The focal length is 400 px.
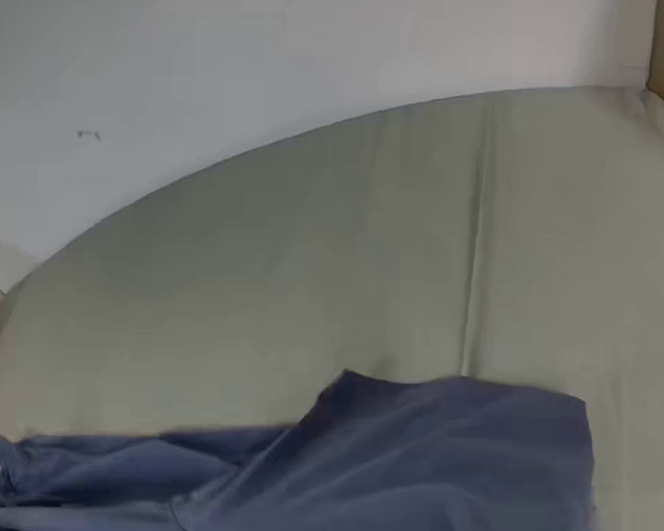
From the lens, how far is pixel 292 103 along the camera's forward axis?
2.006 ft

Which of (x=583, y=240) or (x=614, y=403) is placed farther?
(x=583, y=240)

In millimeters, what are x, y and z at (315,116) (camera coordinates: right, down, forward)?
(-37, -233, 621)

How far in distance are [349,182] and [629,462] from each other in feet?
1.262

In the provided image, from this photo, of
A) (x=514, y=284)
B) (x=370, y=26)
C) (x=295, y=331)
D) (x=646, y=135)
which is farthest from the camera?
(x=370, y=26)

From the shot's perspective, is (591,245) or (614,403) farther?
(591,245)

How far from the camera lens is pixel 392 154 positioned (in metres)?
0.473

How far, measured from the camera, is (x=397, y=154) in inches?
18.50

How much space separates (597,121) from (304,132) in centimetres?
42.0

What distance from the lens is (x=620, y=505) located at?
0.462 ft

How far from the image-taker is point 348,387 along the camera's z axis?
258 mm

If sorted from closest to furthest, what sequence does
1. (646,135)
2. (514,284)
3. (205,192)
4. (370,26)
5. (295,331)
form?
(514,284) → (295,331) → (646,135) → (370,26) → (205,192)

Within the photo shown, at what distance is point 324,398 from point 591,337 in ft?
0.601

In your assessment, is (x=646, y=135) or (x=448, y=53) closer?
(x=646, y=135)

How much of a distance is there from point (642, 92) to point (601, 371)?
52.3 centimetres

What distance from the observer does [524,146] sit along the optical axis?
0.408 meters

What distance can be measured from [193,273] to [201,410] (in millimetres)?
183

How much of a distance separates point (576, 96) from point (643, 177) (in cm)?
23.0

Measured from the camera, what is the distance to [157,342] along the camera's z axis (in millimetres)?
386

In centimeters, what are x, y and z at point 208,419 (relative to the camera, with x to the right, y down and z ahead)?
(-10.1, 11.0, 29.1)

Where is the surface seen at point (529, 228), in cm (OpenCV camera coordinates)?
(16.1, -3.7, 30.9)

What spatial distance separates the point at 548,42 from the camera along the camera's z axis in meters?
0.488

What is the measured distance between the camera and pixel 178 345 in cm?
36.8
